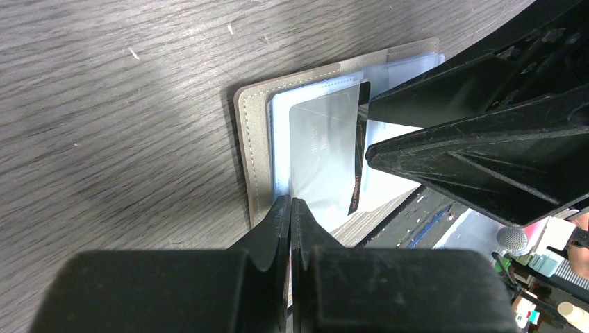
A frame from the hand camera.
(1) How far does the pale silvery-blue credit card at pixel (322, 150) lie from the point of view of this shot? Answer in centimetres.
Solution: The depth is 15.7 cm.
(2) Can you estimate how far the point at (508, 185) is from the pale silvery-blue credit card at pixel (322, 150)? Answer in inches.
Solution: It's about 3.6 in.
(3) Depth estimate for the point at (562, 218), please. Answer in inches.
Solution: Estimated at 45.4 in.
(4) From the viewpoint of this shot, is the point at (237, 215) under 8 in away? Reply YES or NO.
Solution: YES
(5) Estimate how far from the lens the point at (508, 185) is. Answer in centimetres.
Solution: 14.1 cm or so.
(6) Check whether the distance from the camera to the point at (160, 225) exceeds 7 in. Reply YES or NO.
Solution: NO
